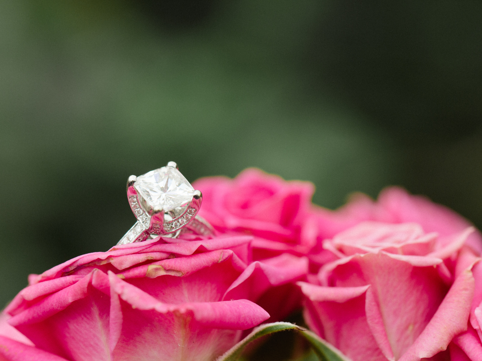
1. How distant is the cushion cut diamond at [164, 189] from the pink rose at [138, 313] (inches)? Digits only.
0.6
2. Depth estimate for the pink rose at [138, 313], please. Answer in inches. Digits only.
3.6
3. Depth reading at the white gold setting at [163, 205] (inches)? Digits only.
3.8
4. How far from the camera would you say the cushion cut diamond at [164, 189] is (inches)? Digits only.
3.8
5. Can you tell how far pixel [372, 300] is from the camera (inches)? Digits only.
3.8
6. Less than 2.8 inches between the lens and pixel [322, 319]?
No.
